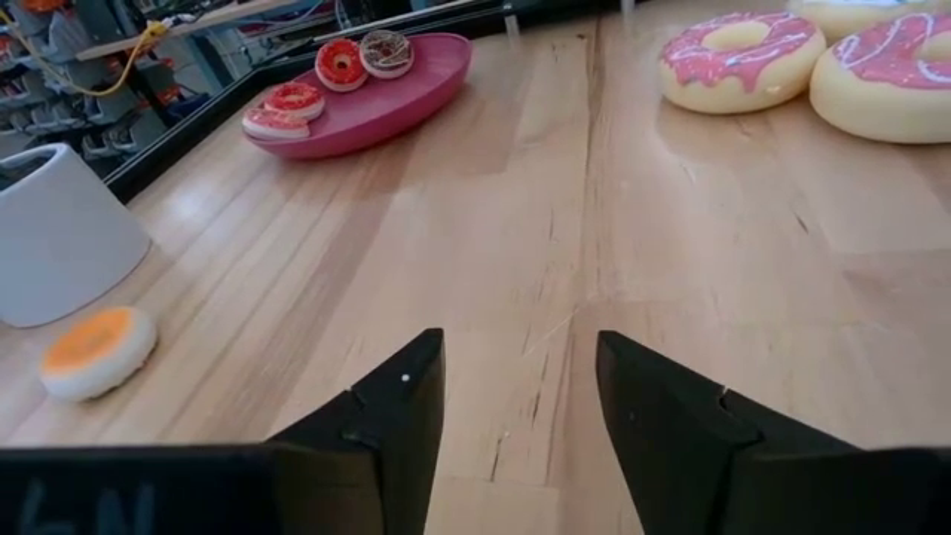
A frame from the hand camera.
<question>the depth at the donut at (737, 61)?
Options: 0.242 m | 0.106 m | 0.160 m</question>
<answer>0.242 m</answer>
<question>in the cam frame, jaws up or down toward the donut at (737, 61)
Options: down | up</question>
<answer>up</answer>
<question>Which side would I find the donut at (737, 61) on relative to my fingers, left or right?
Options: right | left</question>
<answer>right</answer>
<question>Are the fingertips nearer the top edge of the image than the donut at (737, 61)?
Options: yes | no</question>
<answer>no</answer>
